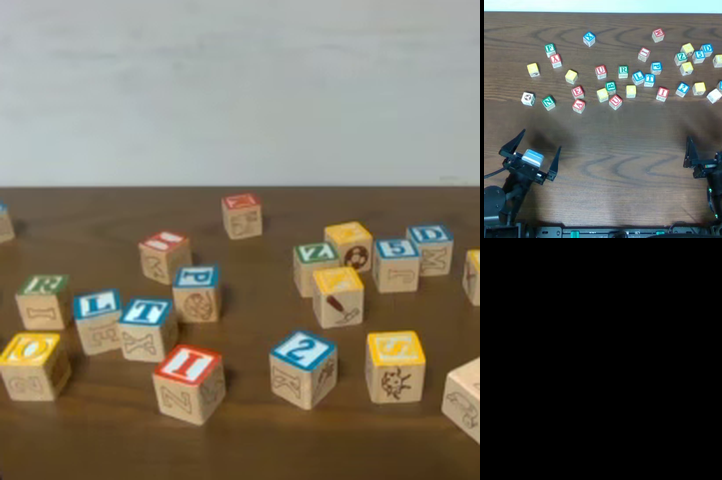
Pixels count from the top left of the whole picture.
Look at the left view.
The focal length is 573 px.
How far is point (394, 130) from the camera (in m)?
0.581
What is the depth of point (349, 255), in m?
0.440
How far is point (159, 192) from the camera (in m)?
0.620
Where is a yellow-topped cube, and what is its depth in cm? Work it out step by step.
Location: (394, 368)
Edges: (395, 331), (395, 403)
Apparent size = 403 − 331 = 72 px
True size ≈ 4.2 cm
Distance from the camera = focal length × true size / apparent size = 573 × 4.2 / 72 = 33.4 cm
